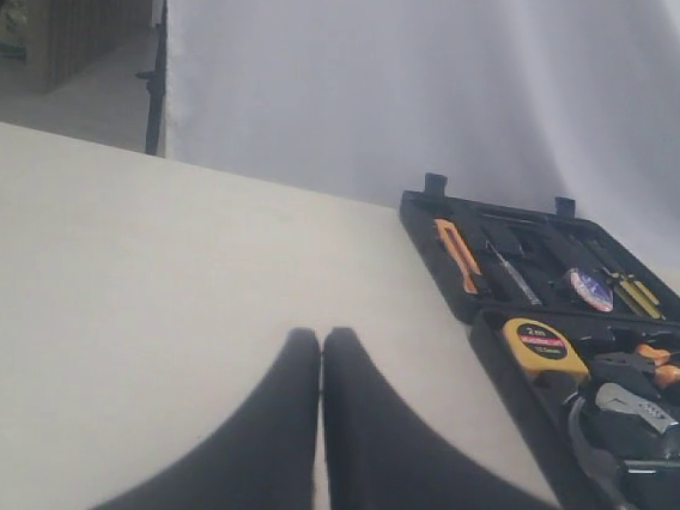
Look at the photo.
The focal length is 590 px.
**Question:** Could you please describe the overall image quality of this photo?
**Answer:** Slightly hazy and soft.

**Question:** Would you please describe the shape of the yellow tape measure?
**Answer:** It is a compact, roughly square shape with rounded corners.

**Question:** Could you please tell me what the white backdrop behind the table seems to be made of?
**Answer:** It seems to be made of fabric.

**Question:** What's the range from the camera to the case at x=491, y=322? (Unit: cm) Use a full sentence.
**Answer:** The camera's distance to the case at x=491, y=322 comes out to 45.2 cm.

